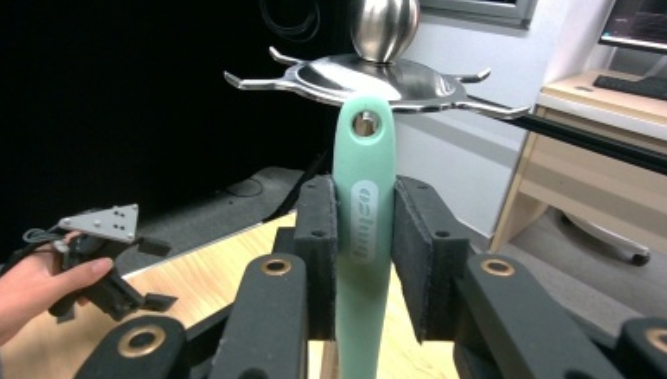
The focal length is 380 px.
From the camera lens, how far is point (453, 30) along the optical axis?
1.464 m

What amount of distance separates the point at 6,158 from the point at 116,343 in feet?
4.984

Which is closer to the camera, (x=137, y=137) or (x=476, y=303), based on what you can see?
(x=476, y=303)

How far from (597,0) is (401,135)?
0.886m

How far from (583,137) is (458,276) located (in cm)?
110.8

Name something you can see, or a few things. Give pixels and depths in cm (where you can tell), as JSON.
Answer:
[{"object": "prong", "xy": [491, 108]}, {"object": "mint-handled spatula", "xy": [363, 236], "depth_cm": 10.5}]

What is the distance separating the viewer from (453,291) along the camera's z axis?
76 mm

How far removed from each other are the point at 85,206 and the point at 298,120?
1.016 m

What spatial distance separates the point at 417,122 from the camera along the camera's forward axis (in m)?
1.736

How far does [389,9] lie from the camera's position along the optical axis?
0.486ft

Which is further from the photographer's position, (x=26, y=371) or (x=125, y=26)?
(x=125, y=26)

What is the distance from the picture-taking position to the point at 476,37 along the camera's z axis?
1.407 m

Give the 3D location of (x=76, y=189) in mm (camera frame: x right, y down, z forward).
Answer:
(-942, 0, 1364)

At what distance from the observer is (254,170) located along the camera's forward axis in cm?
192.0

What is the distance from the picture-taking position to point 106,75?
1.260 meters

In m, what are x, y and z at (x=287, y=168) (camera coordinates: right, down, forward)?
(-0.255, -0.116, 2.100)

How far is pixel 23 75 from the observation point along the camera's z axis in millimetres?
1115

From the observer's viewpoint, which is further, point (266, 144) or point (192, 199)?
point (266, 144)
